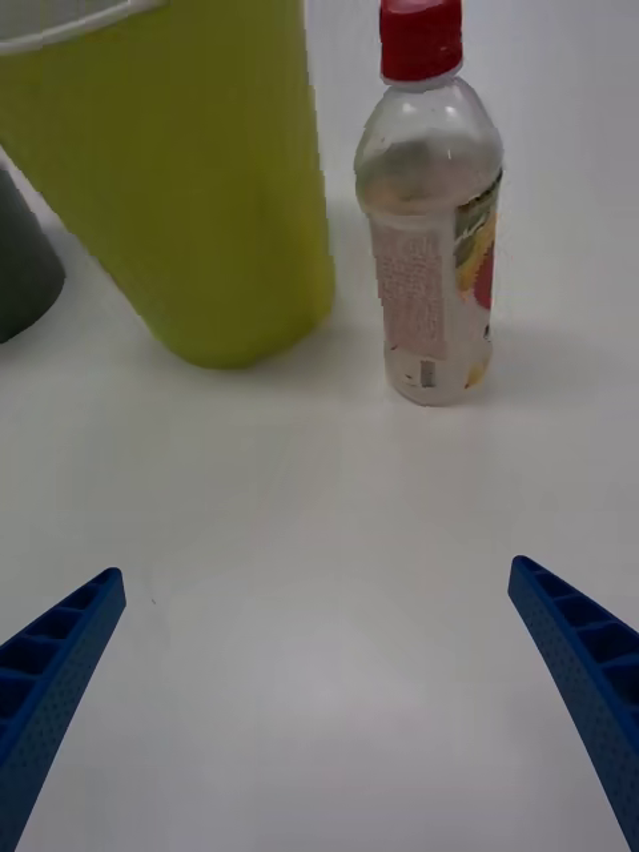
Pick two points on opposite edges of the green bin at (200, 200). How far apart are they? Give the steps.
Real span ≈ 18.1 cm
Edge pixels: (31, 184), (322, 184)
Span in pixels = 322 − 31 = 291 px
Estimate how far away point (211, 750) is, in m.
0.241
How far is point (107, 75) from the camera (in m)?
0.219
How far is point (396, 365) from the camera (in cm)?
33.0
